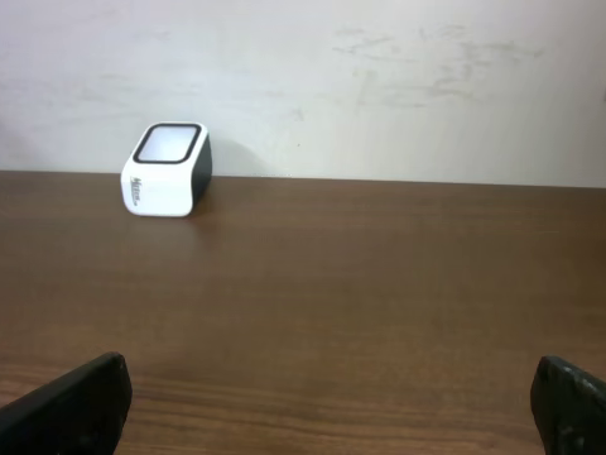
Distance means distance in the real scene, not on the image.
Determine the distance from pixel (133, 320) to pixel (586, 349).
Close to 0.383 metres.
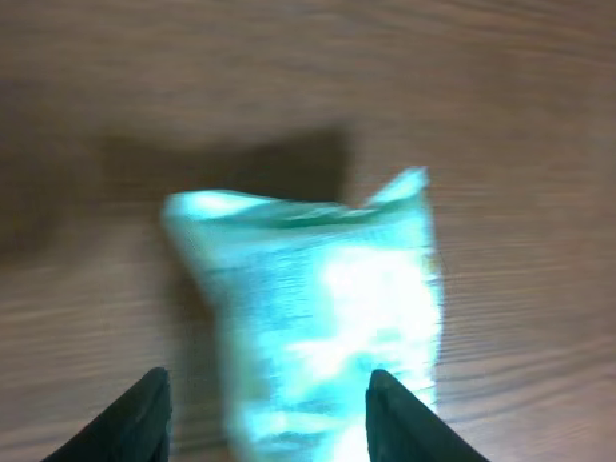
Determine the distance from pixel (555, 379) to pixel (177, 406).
Close to 0.193 metres.
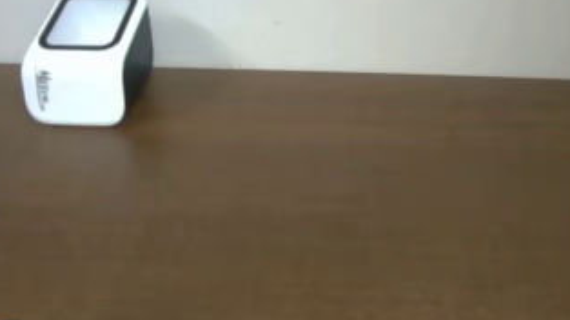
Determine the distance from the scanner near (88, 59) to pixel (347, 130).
Close to 0.230 metres.
